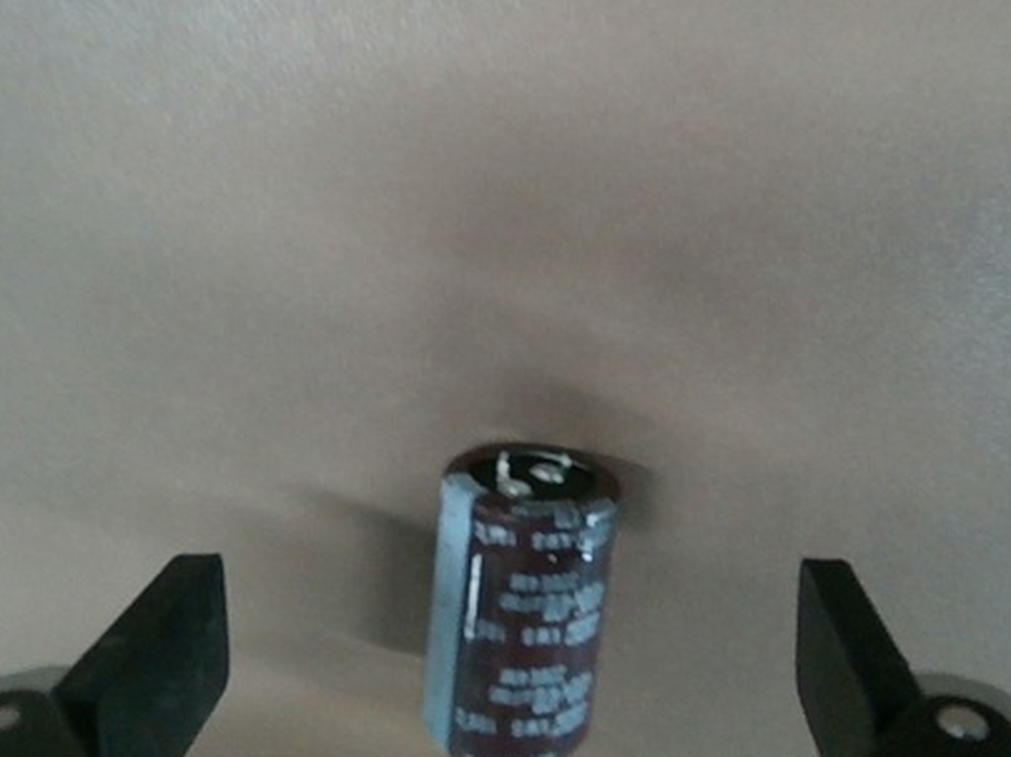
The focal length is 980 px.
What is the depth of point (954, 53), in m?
0.169
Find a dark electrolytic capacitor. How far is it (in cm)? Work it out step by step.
Position in the image: (523, 610)
Edges: (429, 600), (604, 617)
Size in the image = √((604 − 429)² + (617 − 600)²) = 176 px
Actual size ≈ 2.9 cm
Depth = focal length × actual size ÷ size in the image = 980 × 2.9 ÷ 176 = 16.1 cm
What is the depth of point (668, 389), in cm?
17.7
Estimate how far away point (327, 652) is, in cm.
18.4
